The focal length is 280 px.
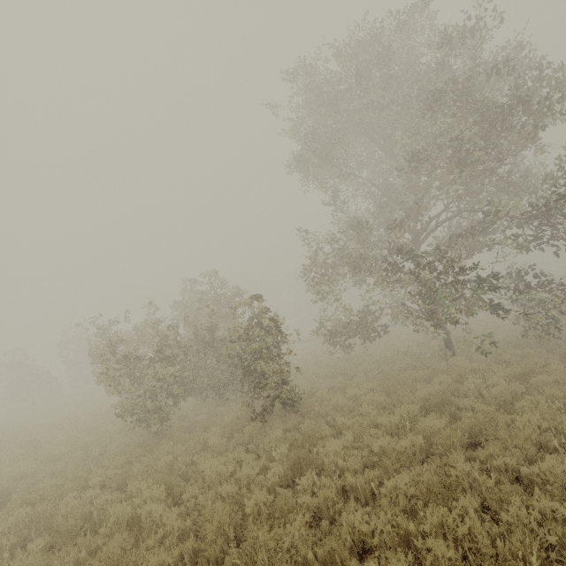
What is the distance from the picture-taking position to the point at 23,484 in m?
8.32

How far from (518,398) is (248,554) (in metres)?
8.27

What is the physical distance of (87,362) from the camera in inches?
1185

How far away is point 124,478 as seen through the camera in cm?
718

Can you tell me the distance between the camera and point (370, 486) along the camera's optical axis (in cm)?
520

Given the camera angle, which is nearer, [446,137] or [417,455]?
[417,455]

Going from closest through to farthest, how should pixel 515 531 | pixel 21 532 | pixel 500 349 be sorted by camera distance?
pixel 515 531 < pixel 21 532 < pixel 500 349

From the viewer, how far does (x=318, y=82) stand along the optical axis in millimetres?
13898

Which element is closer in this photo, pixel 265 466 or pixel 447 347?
pixel 265 466

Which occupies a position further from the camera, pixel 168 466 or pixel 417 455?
pixel 168 466

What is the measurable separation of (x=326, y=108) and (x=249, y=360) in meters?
12.6

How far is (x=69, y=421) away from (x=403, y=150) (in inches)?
911

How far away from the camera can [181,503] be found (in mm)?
6484

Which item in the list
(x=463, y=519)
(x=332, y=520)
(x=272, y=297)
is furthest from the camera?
(x=272, y=297)

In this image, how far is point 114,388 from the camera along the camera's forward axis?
33.0ft

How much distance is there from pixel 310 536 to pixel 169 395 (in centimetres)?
852

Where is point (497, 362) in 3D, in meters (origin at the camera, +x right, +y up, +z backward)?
(8.91, -3.29, -11.76)

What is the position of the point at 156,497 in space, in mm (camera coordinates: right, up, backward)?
(-2675, -4553, -6008)

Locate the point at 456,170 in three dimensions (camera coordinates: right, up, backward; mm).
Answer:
(6112, 3966, -9953)

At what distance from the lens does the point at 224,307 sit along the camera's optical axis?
691 inches

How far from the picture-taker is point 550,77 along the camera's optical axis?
10.4 metres
